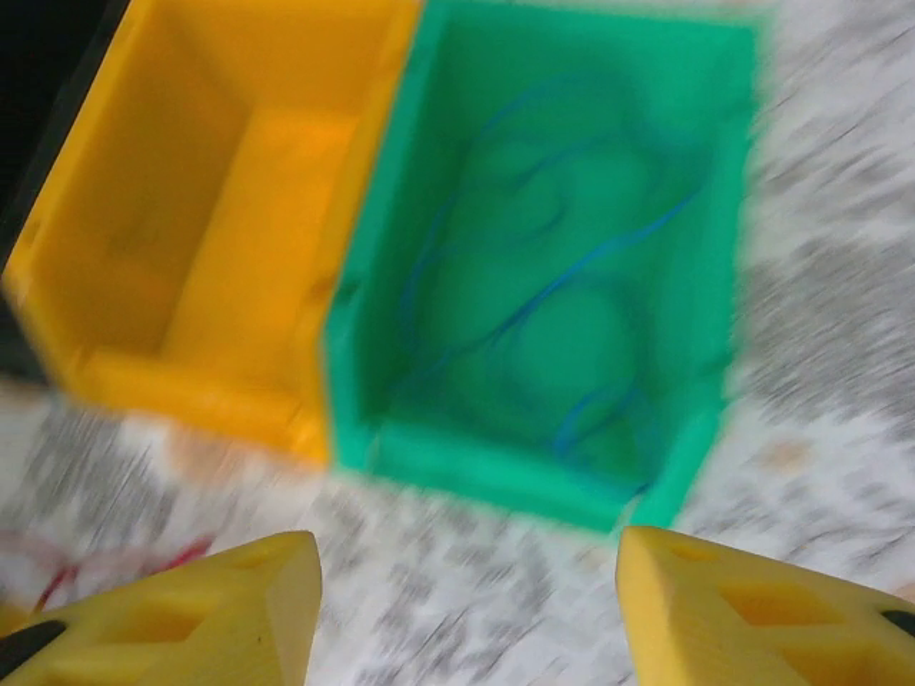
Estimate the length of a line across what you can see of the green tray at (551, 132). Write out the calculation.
Real size: about 11.7 cm
Edge pixels: (351, 245), (734, 281)
Size in the image = sqrt((734 - 351)^2 + (281 - 245)^2) = 385 px
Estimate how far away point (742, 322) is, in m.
0.236
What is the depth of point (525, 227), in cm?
25.7
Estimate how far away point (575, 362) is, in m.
0.238
